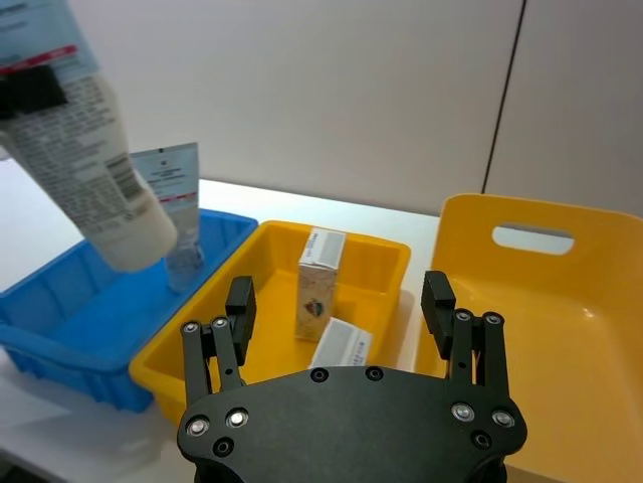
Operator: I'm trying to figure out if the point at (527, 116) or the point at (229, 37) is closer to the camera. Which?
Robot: point at (527, 116)
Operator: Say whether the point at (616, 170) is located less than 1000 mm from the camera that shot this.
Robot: yes
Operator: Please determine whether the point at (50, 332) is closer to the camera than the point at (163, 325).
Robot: no
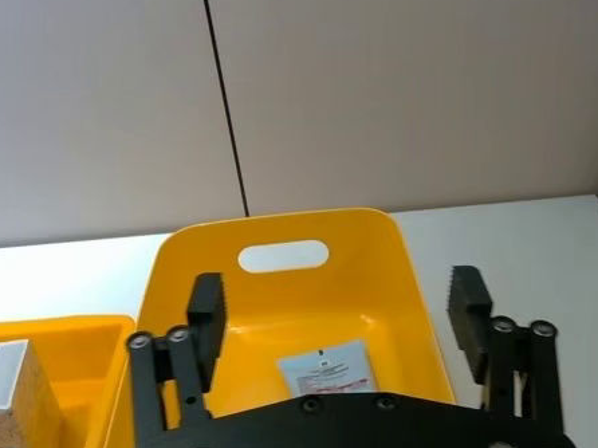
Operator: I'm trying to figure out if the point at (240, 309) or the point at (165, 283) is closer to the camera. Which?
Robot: point at (165, 283)
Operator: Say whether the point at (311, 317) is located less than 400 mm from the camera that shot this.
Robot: no
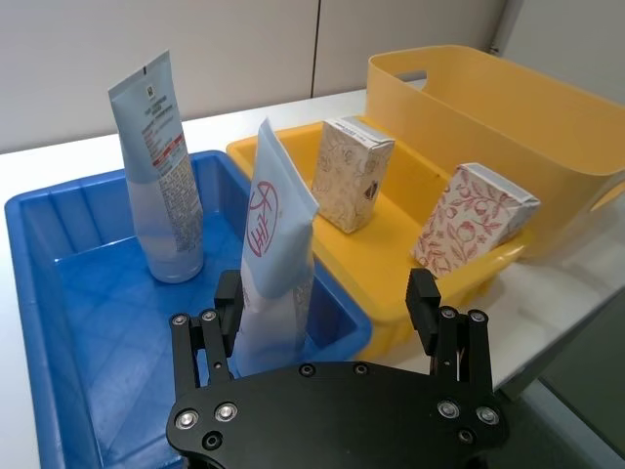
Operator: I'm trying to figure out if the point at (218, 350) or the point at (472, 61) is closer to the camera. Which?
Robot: point at (218, 350)
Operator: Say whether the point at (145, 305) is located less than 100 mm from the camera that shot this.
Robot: no
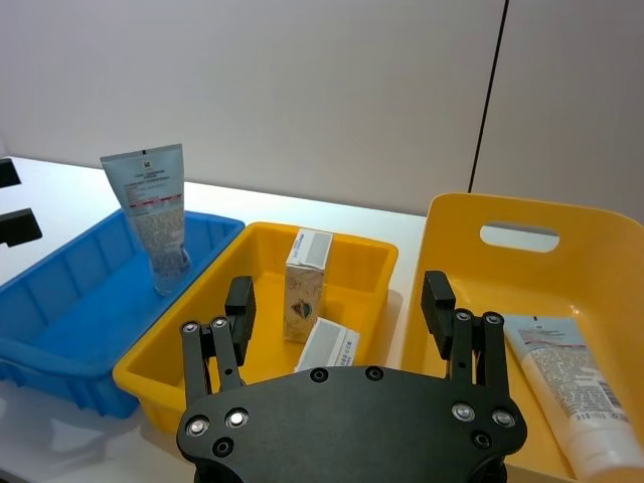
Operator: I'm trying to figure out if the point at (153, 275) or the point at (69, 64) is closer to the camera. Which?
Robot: point at (153, 275)
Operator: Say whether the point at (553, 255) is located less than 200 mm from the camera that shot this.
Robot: no
